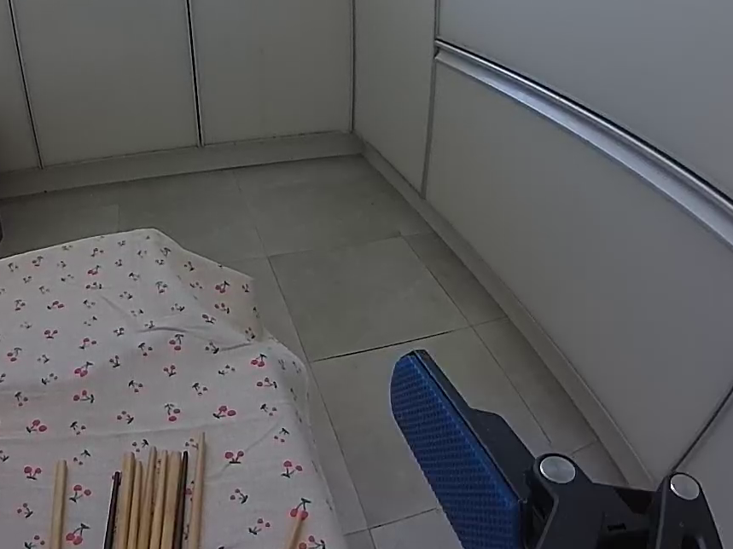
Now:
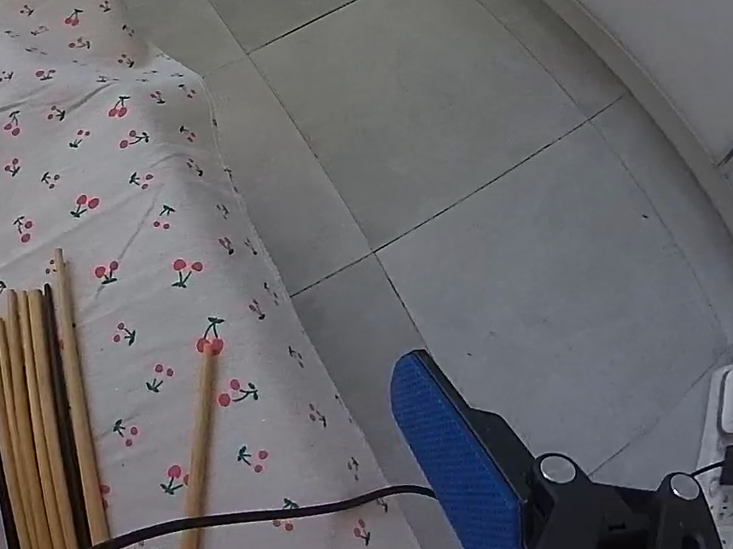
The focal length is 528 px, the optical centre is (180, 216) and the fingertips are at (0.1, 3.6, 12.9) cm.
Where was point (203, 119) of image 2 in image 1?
[302, 391]
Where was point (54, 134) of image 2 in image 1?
[207, 360]
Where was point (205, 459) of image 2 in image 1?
out of view
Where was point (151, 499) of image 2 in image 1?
out of view
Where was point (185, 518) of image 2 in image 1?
out of view
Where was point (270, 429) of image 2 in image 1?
out of view
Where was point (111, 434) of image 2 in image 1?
out of view
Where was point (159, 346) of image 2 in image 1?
[263, 509]
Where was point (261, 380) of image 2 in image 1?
[329, 541]
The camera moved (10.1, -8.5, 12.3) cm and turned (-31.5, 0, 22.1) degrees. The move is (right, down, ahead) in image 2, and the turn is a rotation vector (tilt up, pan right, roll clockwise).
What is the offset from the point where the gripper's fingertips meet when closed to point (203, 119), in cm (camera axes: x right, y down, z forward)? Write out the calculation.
Match in image 1: (302, 391)
Lens distortion: too large to triangulate
Estimated depth ~ 34.1 cm
Right of the camera = (x - centre x) * depth / focal length = (203 - 180) * 34.1 / 528 = 1.5 cm
Down from the camera = (y - centre y) * depth / focal length = (119 - 216) * 34.1 / 528 = -6.3 cm
From the fingertips = (right, down, depth) - fingertips = (1.5, -6.3, 34.1) - (0.1, 3.6, 12.9) = (1.4, -9.9, 21.2) cm
If I closed now, would that point be between the fingertips? no
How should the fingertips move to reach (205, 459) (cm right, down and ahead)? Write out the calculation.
Match in image 1: out of view, so can't triangulate
Estimated depth ~ 21.0 cm
Right of the camera ~ 1.1 cm
Down from the camera ~ 10.5 cm
From the fingertips = (right, down, depth) - fingertips = (1.1, 10.5, 21.0) - (0.1, 3.6, 12.9) = (1.0, 6.9, 8.1) cm
If I closed now, would that point be between the fingertips? no
